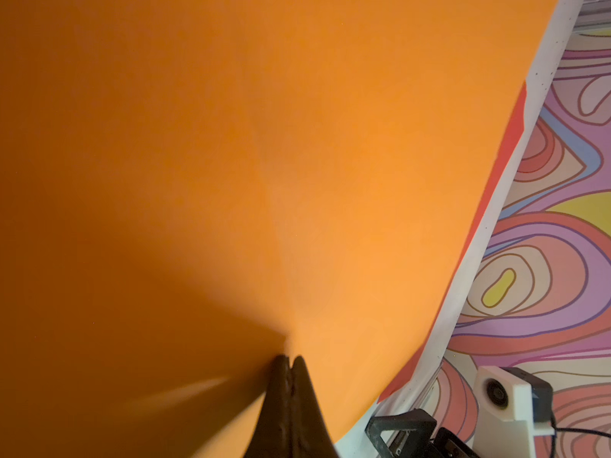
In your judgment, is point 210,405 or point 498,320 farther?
point 498,320

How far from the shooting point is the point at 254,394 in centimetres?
9.5

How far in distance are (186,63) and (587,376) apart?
78.7cm

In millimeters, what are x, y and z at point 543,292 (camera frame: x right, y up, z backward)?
(490, -122, -571)

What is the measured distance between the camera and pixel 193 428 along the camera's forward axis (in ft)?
0.258

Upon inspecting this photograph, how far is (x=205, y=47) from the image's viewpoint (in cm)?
4.1

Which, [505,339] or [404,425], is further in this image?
[505,339]

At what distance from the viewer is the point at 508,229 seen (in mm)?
609

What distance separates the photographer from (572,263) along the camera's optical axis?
546mm

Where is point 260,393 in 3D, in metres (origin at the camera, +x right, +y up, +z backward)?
(-0.018, -0.059, -0.098)

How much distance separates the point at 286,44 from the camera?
48mm

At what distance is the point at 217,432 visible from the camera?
3.45 inches

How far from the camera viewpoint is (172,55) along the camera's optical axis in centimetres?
3.9

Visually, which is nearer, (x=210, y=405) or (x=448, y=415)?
(x=210, y=405)

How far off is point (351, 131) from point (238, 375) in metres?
0.080

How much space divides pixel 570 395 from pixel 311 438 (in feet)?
2.446

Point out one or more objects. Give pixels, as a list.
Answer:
- paper (196, 158)
